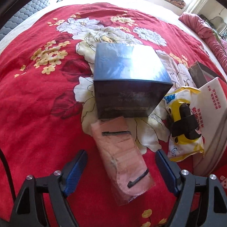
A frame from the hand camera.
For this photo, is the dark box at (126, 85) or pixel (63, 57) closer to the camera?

dark box at (126, 85)

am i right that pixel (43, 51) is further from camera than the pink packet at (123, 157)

yes

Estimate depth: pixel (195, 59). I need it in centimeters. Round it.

25

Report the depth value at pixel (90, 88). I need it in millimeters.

153

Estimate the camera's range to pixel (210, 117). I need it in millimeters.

103

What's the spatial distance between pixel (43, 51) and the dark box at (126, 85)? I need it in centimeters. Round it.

20

